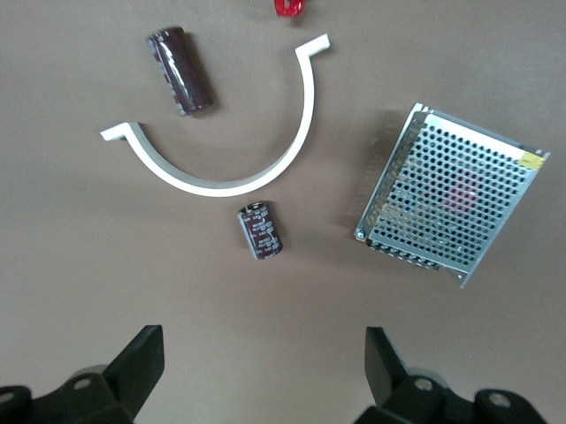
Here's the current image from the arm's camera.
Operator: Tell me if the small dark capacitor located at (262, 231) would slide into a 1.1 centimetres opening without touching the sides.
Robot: No
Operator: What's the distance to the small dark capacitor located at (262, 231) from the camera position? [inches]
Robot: Roughly 12.2 inches
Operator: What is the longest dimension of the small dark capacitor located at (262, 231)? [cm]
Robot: Roughly 5.2 centimetres
